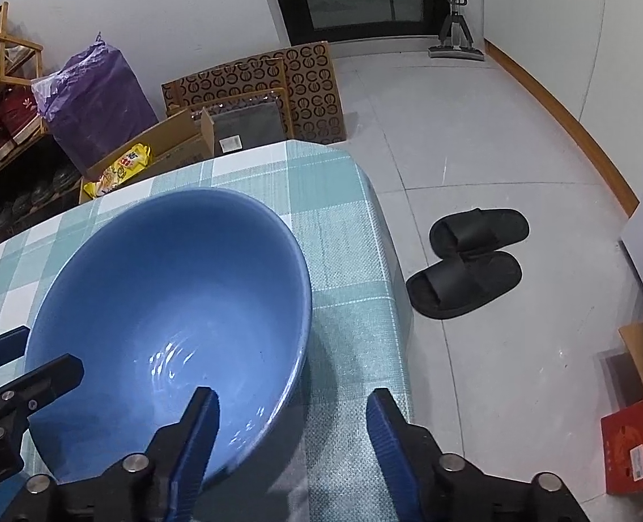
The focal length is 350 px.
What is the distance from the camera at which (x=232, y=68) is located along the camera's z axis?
2.805 ft

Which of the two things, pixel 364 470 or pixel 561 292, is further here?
pixel 561 292

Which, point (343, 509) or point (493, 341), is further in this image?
point (493, 341)

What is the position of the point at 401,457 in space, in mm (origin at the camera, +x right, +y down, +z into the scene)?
(22, 50, 79)

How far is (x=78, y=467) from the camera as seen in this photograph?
0.369ft

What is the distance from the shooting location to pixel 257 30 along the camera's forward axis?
2.658ft

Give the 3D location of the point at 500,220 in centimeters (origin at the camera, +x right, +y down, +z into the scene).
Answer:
(42.8, -10.8, 75.3)

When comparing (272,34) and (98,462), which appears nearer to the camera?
(98,462)

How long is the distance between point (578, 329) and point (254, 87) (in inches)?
39.94

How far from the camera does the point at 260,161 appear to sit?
13.03 inches

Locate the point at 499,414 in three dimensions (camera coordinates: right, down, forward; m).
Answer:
(0.346, 0.275, 0.549)

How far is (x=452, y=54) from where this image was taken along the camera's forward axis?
4.436 feet

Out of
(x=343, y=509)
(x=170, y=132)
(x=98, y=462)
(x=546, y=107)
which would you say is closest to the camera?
(x=98, y=462)

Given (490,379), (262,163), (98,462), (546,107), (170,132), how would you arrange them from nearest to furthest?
(98,462) → (262,163) → (490,379) → (170,132) → (546,107)

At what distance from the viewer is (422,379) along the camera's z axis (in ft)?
2.02

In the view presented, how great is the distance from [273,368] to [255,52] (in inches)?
38.17

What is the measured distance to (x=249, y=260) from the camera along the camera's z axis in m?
0.19

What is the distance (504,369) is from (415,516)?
2.136ft

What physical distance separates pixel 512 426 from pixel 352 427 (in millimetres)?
536

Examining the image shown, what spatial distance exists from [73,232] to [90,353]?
0.23 meters

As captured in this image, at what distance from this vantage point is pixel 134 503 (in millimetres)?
52

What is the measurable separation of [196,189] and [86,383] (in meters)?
0.14

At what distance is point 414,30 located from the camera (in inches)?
54.17
